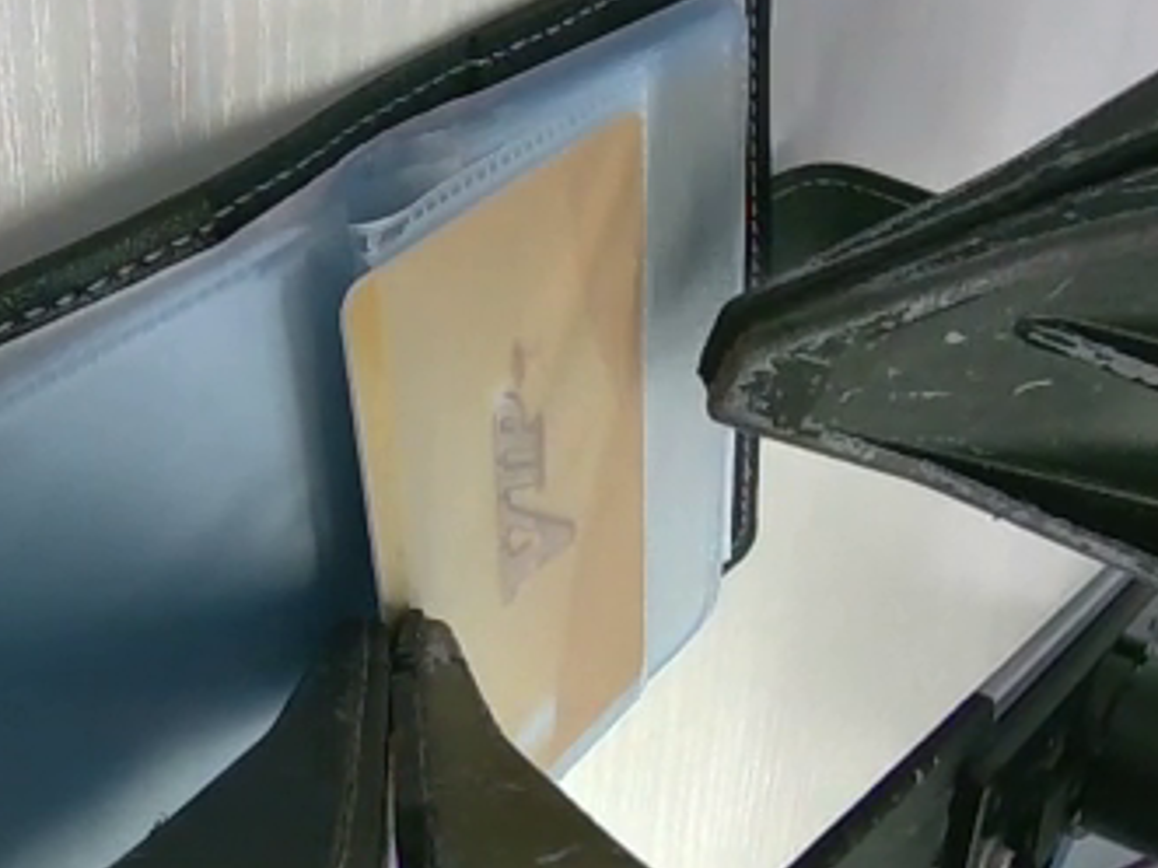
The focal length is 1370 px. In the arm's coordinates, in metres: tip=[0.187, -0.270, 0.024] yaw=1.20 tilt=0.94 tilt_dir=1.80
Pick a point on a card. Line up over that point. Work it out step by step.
Card: at (509, 460)
Spot straight below the gripper: (297, 610)
Error right in the image ≈ 0.023 m
Error up in the image ≈ 0.015 m
Image right, in the arm's axes = (cos(yaw), sin(yaw)) = (cos(1.20), sin(1.20)) = (0.362, 0.932)
Image up, in the arm's axes = (-sin(yaw), cos(yaw)) = (-0.932, 0.362)
Move = error right × image right + error up × image up = 0.023 × (0.362, 0.932) + 0.015 × (-0.932, 0.362) = (-0.006, 0.027) m
Goal = tip + move = (0.187, -0.270) + (-0.006, 0.027) = (0.181, -0.243) m
Distance to move = √((-0.006)² + 0.027²) = 0.028 m
Lined up before moving (within 0.02 m)? 0.028 ≥ 0.02, so no
